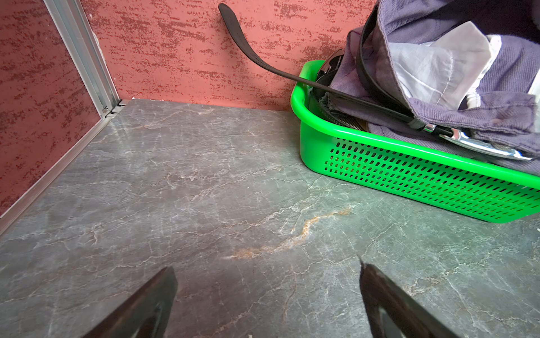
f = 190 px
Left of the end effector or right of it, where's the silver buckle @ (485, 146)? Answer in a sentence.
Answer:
To reach the silver buckle @ (485, 146), the hand has to go right.
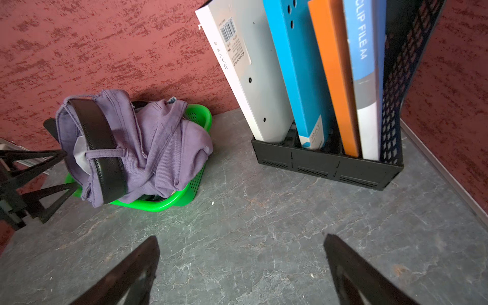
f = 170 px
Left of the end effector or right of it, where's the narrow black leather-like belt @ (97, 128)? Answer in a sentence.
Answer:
To reach the narrow black leather-like belt @ (97, 128), the hand has to go left.
